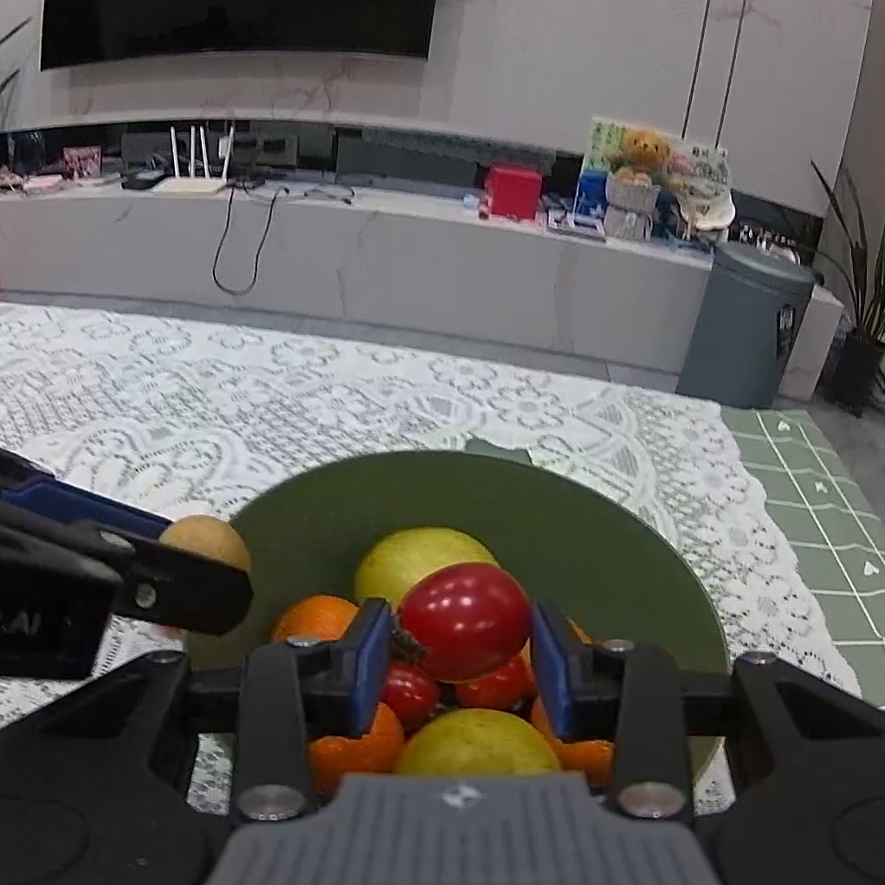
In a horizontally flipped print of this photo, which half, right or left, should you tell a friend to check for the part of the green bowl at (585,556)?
Left.
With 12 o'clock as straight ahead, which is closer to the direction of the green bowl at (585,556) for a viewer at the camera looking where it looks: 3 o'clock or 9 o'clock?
3 o'clock.
